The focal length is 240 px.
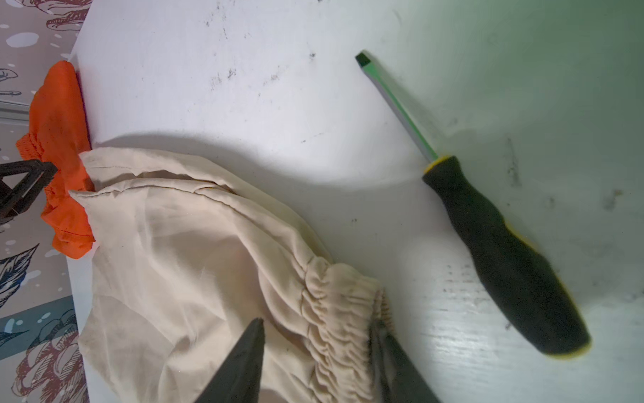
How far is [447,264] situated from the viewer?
0.13 meters

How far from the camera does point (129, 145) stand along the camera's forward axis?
326mm

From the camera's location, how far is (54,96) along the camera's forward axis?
40.0 cm

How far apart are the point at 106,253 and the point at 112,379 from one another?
170mm

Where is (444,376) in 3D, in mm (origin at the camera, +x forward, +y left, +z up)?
(135, -67, -90)

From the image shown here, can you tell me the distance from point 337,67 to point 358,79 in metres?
0.02

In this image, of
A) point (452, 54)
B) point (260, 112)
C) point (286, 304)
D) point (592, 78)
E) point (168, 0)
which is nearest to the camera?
point (592, 78)

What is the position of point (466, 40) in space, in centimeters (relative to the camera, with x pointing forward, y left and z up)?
(11.3, -6.8, 7.2)

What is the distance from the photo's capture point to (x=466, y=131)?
116 millimetres

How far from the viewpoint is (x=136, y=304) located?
32.6 centimetres

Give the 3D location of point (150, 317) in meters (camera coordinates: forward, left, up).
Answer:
(0.305, 0.220, -0.139)

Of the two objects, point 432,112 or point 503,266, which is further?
point 432,112

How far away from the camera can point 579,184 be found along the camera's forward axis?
3.84 inches

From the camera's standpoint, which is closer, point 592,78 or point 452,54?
point 592,78

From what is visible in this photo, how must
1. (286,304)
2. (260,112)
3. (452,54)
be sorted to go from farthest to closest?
1. (260,112)
2. (286,304)
3. (452,54)

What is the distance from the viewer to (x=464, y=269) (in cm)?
12.4

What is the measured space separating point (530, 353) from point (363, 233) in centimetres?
9.2

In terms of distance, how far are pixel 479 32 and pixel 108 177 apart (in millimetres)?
469

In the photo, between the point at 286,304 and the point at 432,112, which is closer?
the point at 432,112

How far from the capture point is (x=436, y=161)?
11.3cm

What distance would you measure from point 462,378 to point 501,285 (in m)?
0.07

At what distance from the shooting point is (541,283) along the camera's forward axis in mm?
89

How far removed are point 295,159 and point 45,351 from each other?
85.8 centimetres
